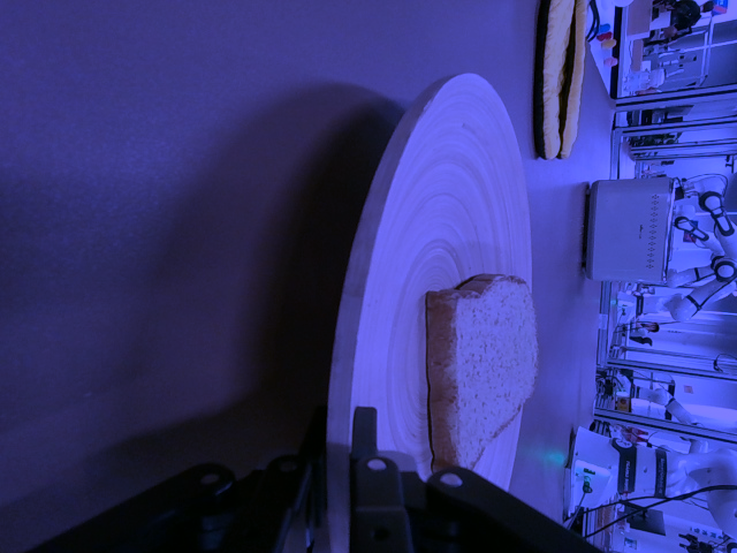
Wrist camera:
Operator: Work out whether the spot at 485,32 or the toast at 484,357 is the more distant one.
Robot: the spot at 485,32
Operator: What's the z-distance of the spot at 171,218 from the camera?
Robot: about 5 inches
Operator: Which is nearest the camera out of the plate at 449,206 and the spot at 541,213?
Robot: the plate at 449,206
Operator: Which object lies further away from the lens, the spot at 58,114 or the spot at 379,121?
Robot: the spot at 379,121
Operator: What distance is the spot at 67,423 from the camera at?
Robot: about 4 inches
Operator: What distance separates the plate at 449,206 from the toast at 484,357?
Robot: about 4 inches
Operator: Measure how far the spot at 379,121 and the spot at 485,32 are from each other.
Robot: about 8 inches
